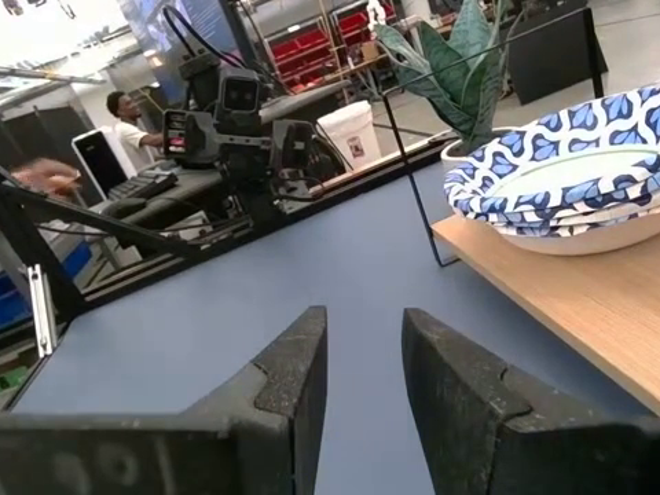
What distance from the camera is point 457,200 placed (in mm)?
343

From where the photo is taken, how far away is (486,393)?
0.064 meters

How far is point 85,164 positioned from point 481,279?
2.184 meters

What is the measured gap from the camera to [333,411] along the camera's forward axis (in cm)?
33.6

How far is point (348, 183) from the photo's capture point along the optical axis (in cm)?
84.8

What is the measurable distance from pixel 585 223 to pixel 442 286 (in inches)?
7.51

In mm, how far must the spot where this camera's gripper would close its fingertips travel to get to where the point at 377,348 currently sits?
293

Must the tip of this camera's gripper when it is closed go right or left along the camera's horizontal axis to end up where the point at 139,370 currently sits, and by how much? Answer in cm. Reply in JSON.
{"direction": "left", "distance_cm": 23.6}

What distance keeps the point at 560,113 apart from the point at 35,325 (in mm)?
771

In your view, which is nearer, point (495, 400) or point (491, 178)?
point (495, 400)

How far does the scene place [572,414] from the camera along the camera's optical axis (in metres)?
0.059

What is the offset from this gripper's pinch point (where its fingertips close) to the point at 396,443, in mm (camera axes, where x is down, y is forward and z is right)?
(109, 179, 35)

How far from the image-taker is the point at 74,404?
0.500 metres

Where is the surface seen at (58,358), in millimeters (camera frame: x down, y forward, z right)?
(169, 661, -414)

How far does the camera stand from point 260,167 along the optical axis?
595 millimetres

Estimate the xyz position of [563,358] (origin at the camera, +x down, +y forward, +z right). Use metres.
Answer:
(0.076, 0.304, 0.160)

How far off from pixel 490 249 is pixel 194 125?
0.389 meters

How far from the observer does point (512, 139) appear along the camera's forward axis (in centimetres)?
41.2

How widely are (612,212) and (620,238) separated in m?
0.045

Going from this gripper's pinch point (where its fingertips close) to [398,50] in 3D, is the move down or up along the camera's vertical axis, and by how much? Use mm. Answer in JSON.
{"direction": "up", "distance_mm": 247}

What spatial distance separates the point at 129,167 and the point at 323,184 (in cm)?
171.2

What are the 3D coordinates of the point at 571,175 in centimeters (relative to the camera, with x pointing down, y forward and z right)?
(-5.9, 36.4, 19.7)

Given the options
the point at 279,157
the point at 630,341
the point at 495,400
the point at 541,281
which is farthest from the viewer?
the point at 279,157

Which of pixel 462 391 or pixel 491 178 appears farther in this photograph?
pixel 491 178

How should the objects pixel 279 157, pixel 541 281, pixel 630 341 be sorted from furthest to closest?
pixel 279 157 → pixel 541 281 → pixel 630 341

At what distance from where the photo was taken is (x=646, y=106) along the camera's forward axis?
1.158ft
